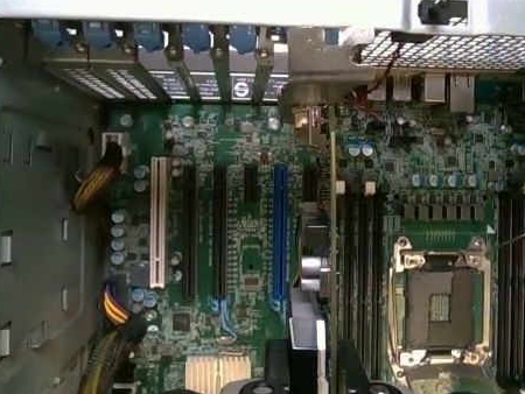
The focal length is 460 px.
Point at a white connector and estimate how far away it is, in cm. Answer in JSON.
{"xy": [158, 222], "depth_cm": 30.3}
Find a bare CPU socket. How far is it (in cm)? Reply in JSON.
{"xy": [440, 300], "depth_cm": 32.7}
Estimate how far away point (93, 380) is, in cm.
22.9
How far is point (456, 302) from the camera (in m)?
0.326
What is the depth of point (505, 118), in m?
0.334
